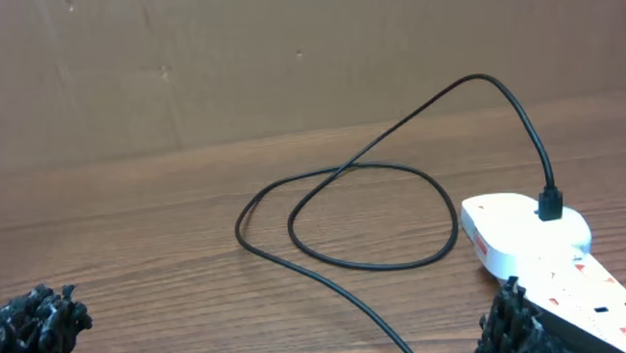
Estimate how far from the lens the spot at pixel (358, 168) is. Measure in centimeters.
about 51.7 centimeters
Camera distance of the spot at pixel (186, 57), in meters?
about 0.576 meters
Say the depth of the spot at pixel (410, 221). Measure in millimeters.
about 417 millimeters
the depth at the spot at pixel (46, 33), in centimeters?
about 54.7 centimeters
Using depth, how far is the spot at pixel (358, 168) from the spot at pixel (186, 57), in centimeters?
about 28.3 centimeters
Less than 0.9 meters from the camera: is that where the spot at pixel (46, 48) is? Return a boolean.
true
